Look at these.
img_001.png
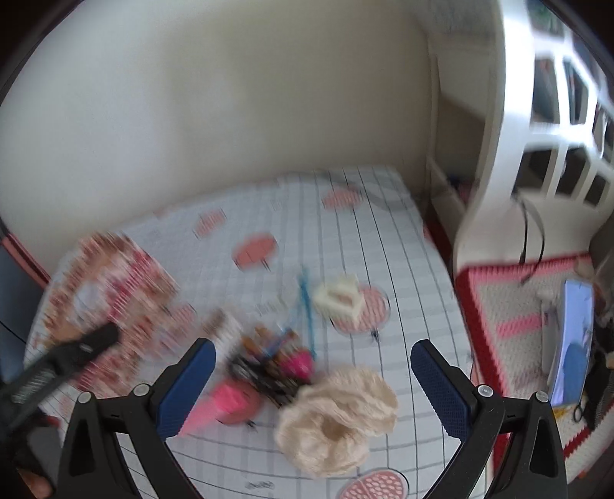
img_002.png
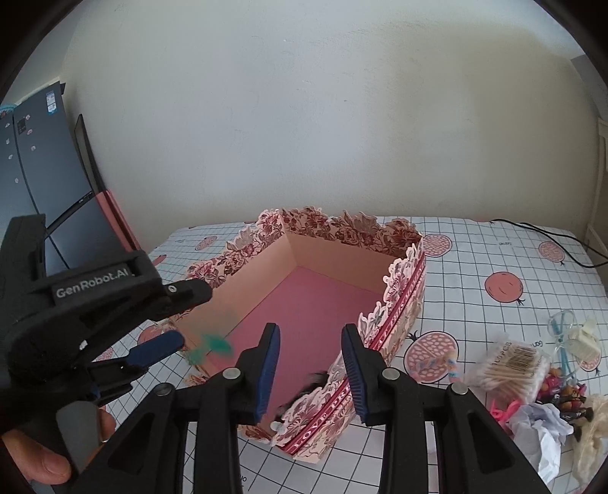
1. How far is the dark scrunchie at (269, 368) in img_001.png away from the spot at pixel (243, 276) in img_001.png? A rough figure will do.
6 inches.
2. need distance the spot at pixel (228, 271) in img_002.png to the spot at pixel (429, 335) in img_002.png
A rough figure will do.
11 inches.
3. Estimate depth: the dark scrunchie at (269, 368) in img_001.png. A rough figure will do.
8 inches.
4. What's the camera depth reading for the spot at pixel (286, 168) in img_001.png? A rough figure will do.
19 inches.
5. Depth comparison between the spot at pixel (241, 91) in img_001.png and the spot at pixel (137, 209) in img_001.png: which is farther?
The spot at pixel (137, 209) in img_001.png.
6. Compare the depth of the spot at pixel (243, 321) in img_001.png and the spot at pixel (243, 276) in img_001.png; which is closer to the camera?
The spot at pixel (243, 321) in img_001.png.
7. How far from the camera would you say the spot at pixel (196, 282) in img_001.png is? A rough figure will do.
13 inches.
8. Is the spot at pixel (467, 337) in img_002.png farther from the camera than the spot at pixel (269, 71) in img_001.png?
No.
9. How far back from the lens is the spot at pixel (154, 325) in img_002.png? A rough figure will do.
16 inches.
